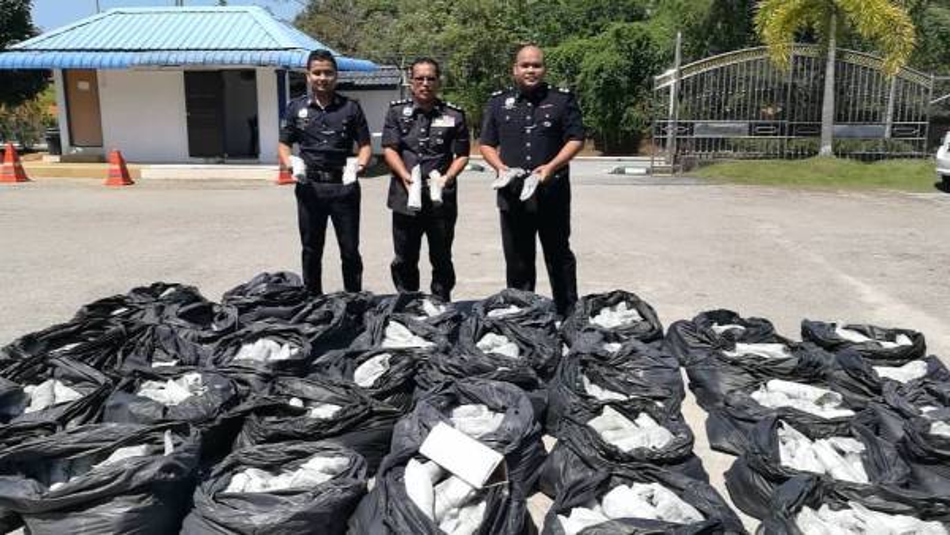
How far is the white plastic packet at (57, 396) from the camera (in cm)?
376.0
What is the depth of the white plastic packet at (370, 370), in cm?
405.1
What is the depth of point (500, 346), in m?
4.461
